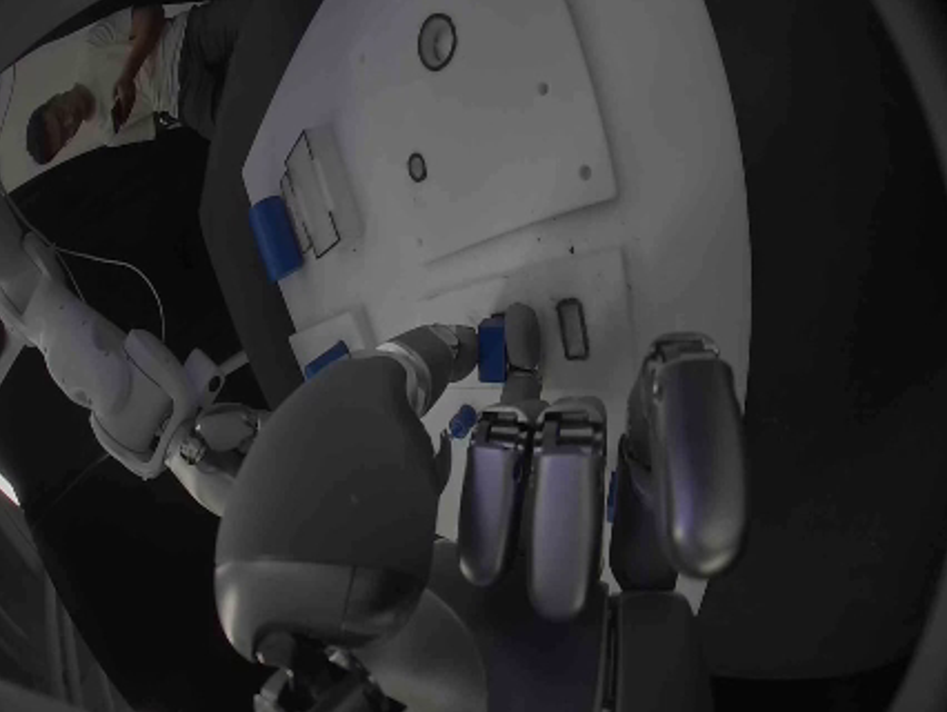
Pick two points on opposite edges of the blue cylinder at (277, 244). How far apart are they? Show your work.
Real size ≈ 5.7 cm
Opposite edges: (263, 201), (287, 275)
Size in pixels = √((287 − 263)² + (275 − 201)²) = 78 px
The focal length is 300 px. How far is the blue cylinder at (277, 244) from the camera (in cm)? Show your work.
Depth = focal length × real size ÷ size in pixels = 300 × 5.7 ÷ 78 = 21.9 cm
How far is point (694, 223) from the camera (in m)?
0.082
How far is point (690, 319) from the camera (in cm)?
9.6
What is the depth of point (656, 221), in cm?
9.1
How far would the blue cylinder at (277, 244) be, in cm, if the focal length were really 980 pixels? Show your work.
Depth = focal length × real size ÷ size in pixels = 980 × 5.7 ÷ 78 = 71.6 cm
